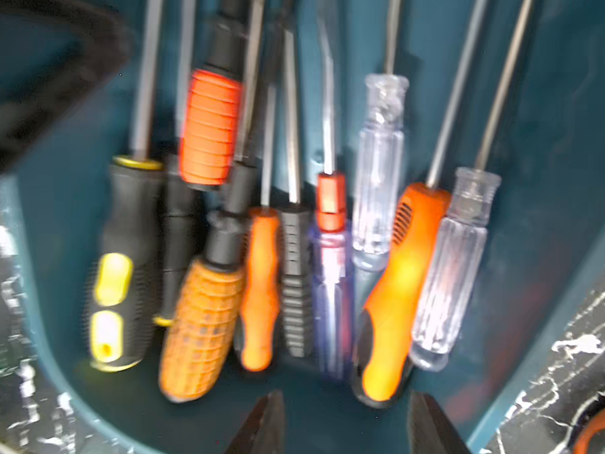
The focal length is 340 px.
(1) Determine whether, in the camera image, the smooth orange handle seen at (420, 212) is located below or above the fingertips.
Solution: The smooth orange handle seen at (420, 212) appears above the fingertips in the camera image.
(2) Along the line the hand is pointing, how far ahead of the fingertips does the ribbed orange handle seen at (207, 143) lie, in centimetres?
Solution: 6.6 cm in the pointing direction.
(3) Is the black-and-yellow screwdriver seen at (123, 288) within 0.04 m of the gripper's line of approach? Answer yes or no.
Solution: No
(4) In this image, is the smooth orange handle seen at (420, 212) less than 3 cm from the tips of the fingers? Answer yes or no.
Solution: No
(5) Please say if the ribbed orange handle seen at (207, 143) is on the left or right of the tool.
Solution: Looks like left.
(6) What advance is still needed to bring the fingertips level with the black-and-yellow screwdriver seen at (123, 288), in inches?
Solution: About 1.9 in.
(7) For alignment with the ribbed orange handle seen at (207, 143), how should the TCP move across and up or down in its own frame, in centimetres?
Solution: You'd move 5.5 cm to the left and 5.3 cm up.
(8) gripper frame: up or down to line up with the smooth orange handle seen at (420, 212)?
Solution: Shift up.
